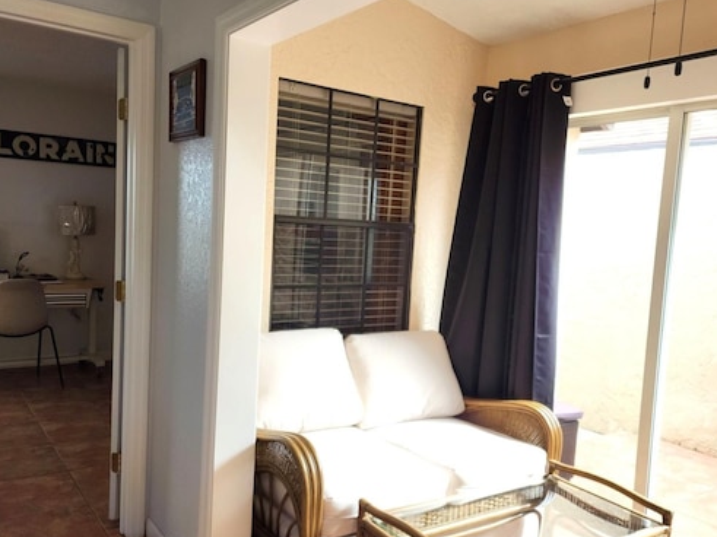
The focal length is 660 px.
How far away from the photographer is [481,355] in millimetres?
3198

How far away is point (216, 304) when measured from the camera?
6.75 feet

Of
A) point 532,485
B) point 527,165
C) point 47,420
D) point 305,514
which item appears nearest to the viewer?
point 305,514

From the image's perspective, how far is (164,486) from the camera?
2.45m

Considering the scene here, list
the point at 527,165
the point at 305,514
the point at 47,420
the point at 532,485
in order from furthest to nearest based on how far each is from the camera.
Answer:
the point at 47,420
the point at 527,165
the point at 532,485
the point at 305,514

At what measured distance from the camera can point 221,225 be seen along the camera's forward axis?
2.04 metres

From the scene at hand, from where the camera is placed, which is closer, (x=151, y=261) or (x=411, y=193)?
(x=151, y=261)

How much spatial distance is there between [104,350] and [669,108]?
4745 millimetres

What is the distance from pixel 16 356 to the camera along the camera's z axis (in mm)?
5259

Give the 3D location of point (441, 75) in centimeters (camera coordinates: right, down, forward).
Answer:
(41, -96, 334)

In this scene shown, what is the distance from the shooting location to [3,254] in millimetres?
5145

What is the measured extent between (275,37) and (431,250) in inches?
65.3

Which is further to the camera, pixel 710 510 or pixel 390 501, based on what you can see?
pixel 710 510

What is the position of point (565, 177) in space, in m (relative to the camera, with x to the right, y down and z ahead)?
(0.99, -0.43, 3.18)

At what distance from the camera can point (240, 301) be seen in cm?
208

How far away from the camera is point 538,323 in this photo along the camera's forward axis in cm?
299

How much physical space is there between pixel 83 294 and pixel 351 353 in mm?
2952

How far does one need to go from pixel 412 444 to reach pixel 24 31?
10.4 feet

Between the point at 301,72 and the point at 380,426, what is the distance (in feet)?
5.21

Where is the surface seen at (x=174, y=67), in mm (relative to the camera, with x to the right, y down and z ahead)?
(-661, -719, 2369)

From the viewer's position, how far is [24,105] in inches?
203

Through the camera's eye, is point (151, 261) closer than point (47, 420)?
Yes

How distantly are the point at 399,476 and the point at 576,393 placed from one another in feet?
4.56
